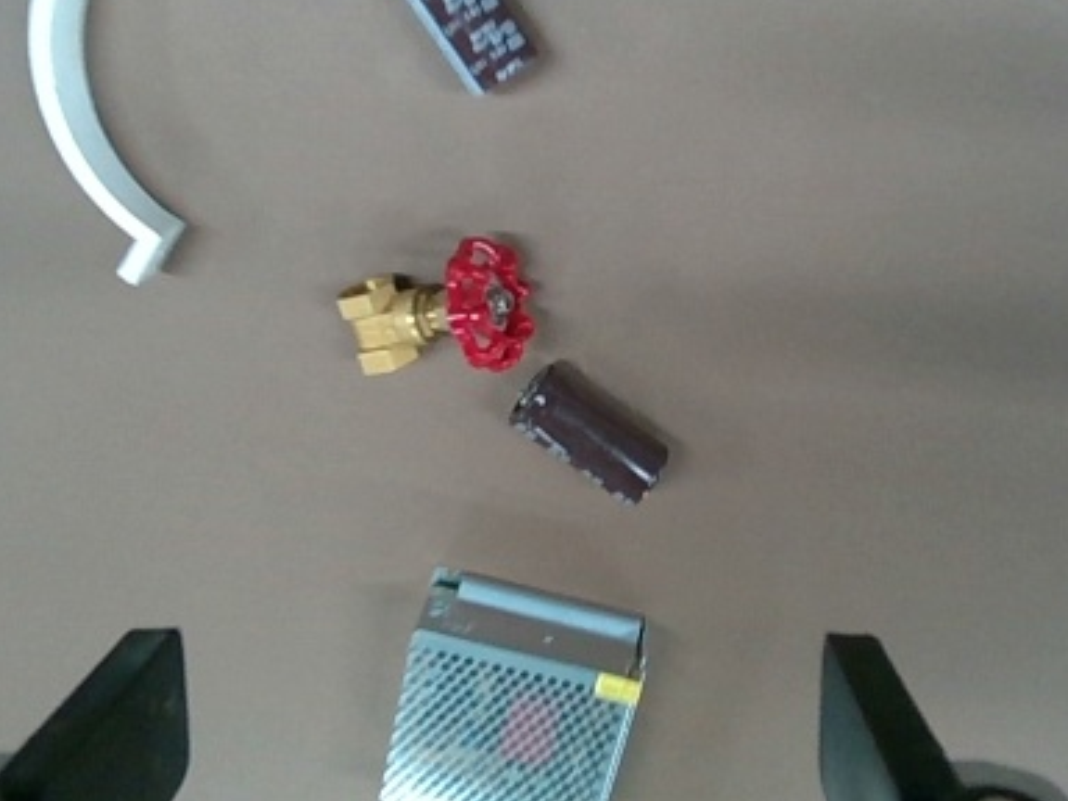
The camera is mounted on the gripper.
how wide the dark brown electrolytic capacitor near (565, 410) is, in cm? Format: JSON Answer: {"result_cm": 3.2}
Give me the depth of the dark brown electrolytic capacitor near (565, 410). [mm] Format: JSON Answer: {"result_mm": 433}
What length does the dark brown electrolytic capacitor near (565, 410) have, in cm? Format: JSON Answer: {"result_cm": 6.4}
